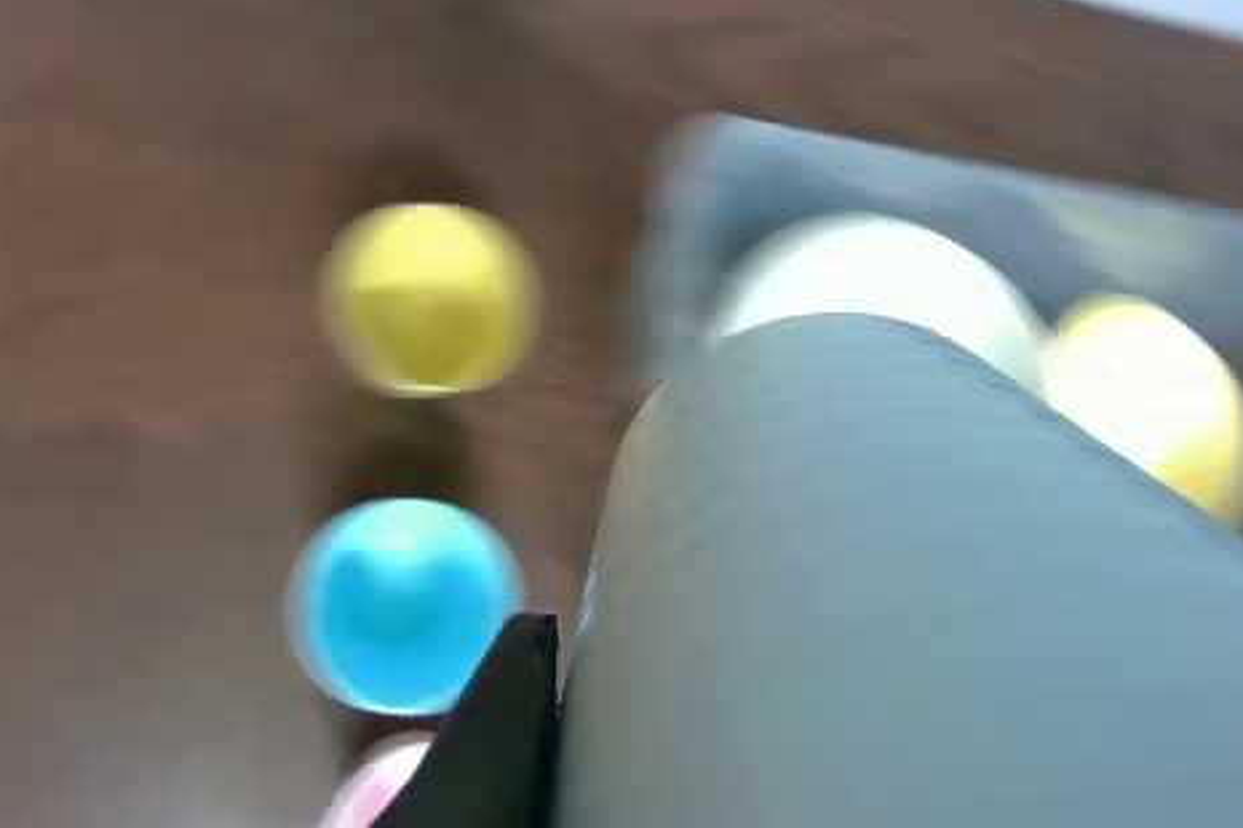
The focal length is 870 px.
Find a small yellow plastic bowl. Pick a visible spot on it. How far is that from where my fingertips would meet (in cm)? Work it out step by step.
Where the fingertips would meet: pixel (542, 656), depth ≈ 9.5 cm
Small yellow plastic bowl: pixel (429, 281), depth ≈ 39.2 cm
Forward = object depth − fingertip depth = 39.2 − 9.5 = 29.7 cm
Right of the fingertips ≈ -5.4 cm
Down from the fingertips ≈ -6.4 cm
Straight-line distance = √(forward² + right² + down²) = √(29.7² + (-5.4)² + (-6.4)²) = 30.9 cm
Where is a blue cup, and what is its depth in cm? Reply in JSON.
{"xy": [404, 578], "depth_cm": 36.5}
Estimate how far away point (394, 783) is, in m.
0.311
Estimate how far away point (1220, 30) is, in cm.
61.3
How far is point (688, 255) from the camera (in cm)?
32.7
